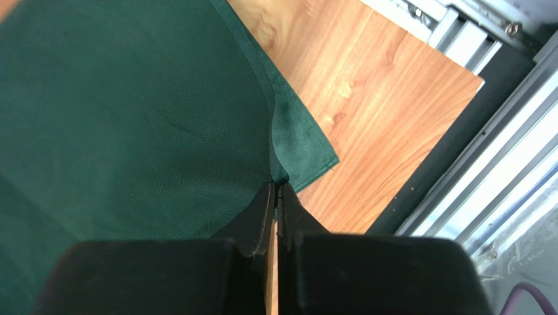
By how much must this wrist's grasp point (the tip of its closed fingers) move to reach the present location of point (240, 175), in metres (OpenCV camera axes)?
(-0.029, -0.001, 0.089)

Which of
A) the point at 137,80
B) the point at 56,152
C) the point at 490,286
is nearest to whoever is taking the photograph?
the point at 137,80

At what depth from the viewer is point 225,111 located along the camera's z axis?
0.726ft

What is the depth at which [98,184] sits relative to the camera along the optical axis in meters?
0.251

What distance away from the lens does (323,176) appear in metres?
0.247

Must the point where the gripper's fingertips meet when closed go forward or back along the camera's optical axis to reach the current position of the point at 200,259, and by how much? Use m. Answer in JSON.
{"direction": "back", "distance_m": 0.117}

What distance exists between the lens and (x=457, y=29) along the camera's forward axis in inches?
8.66

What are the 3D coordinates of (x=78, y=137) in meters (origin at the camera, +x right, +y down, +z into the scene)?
(-0.165, -0.015, 0.235)

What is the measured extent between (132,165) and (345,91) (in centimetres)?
18.9

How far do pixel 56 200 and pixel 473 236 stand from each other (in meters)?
0.392

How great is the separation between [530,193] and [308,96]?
0.218 m

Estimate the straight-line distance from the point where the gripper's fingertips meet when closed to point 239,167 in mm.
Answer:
92

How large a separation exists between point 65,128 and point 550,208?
42.7cm

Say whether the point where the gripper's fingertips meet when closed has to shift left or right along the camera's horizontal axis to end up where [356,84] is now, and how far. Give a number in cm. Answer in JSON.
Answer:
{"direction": "right", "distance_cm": 6.3}

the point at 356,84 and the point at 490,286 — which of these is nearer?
the point at 356,84

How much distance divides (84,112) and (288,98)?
6.52 inches

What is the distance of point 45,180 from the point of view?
9.83 inches

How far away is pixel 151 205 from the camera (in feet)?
0.838

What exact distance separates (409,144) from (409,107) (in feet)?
0.103

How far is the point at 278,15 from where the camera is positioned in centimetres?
20.0

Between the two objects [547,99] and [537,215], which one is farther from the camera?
[537,215]

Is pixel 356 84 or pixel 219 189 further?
pixel 219 189

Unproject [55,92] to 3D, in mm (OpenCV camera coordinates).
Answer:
(-173, -50, 221)

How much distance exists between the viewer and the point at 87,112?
0.744 ft

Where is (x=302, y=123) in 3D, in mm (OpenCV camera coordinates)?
(21, -26, 223)

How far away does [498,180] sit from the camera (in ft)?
0.807

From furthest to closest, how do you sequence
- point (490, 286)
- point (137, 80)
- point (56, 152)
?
point (490, 286), point (56, 152), point (137, 80)
